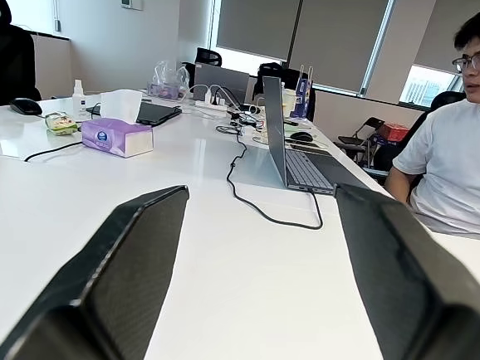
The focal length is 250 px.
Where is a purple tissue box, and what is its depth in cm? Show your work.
Pixel: (108, 135)
Endpoints: (113, 154), (120, 120)
Size in pixels = √((120 - 113)² + (154 - 120)²) = 35 px
Physical size ≈ 8.0 cm
Depth = focal length · physical size / size in pixels = 250 · 8.0 / 35 = 57.1 cm
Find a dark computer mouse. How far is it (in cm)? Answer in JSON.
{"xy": [25, 106], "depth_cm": 73.2}
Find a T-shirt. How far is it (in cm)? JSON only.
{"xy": [473, 193], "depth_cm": 77.9}
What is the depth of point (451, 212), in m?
0.82
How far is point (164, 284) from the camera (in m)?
0.08
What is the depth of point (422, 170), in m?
0.94
